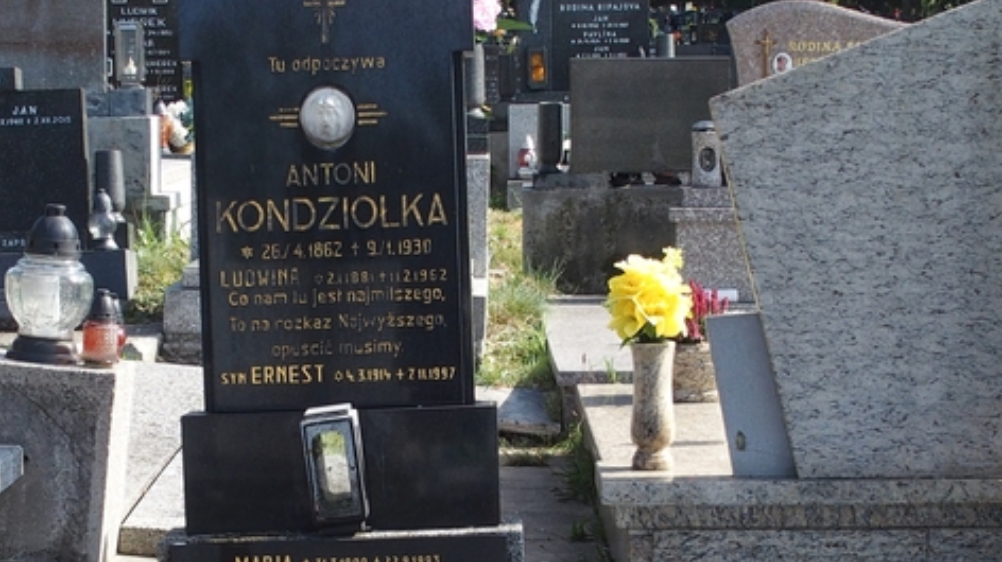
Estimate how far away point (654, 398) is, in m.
5.754
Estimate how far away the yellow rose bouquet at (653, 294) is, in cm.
581.6
